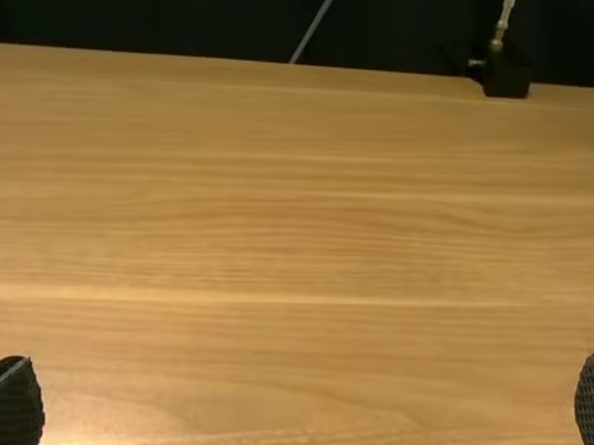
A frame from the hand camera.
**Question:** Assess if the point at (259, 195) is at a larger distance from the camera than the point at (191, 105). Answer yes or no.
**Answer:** No.

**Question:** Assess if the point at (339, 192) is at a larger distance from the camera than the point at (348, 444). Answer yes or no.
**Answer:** Yes.

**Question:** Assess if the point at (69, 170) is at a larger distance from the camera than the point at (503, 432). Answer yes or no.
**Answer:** Yes.

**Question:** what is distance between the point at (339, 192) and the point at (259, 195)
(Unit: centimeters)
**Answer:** 6 cm.

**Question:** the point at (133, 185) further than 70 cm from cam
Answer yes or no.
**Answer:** No.

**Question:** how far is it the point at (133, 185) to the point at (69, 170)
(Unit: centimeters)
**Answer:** 5 cm.

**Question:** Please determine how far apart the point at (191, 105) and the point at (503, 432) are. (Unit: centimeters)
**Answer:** 36 cm.

